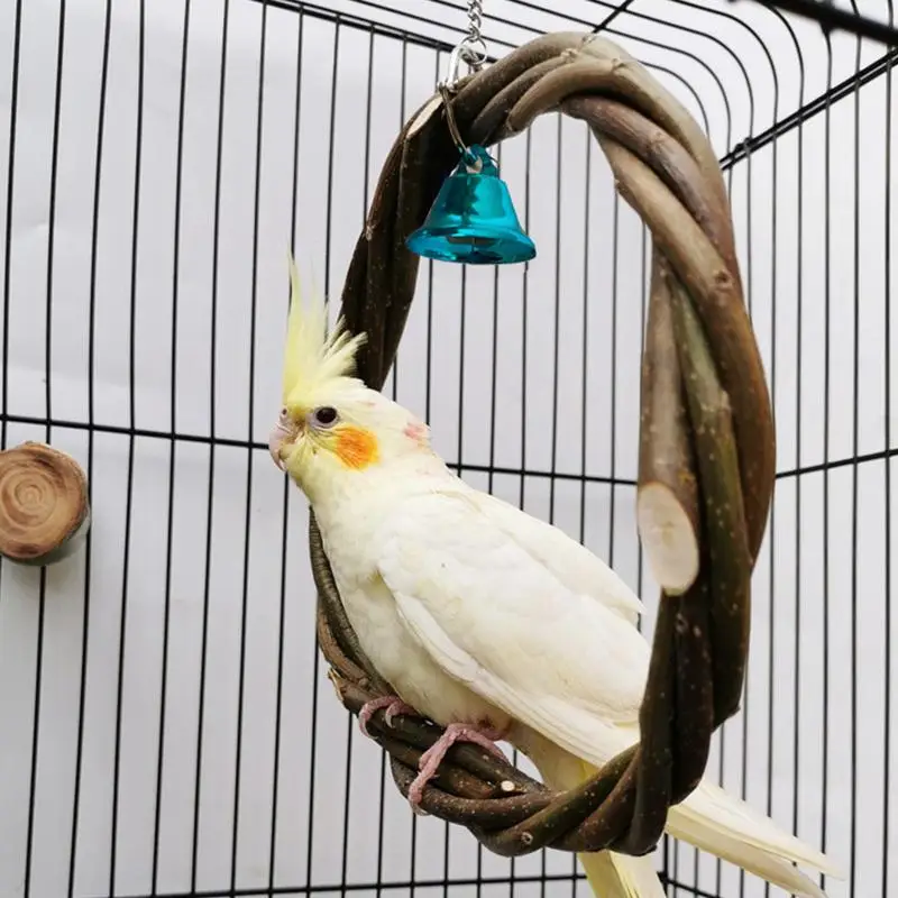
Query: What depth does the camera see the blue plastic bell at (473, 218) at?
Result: Roughly 0.485 m
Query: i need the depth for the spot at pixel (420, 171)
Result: Roughly 0.500 m
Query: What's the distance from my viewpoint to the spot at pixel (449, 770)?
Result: Roughly 0.484 m
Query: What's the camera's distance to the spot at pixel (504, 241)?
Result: Roughly 0.507 m
